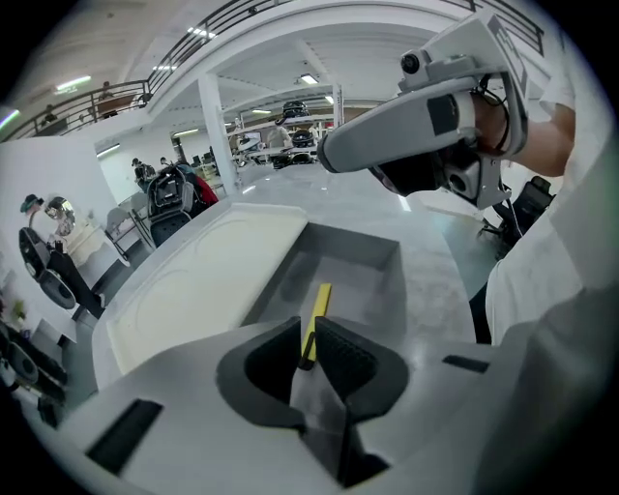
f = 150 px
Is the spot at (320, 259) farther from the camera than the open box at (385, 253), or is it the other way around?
spot at (320, 259)
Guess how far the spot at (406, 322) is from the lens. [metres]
0.096
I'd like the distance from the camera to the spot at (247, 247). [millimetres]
156
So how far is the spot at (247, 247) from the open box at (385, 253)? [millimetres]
174
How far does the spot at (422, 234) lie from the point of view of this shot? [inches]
10.2
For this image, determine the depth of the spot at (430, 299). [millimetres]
160
